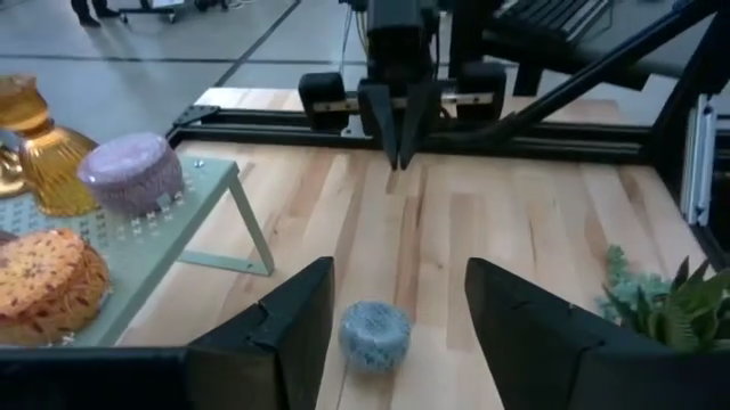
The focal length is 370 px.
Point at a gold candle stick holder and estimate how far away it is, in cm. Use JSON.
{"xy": [54, 147], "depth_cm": 26.7}
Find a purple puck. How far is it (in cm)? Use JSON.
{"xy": [130, 170], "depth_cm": 24.9}
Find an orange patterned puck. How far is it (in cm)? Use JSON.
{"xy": [54, 271], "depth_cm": 19.2}
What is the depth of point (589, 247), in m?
0.427
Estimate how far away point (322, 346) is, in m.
0.091
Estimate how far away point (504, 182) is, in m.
0.512
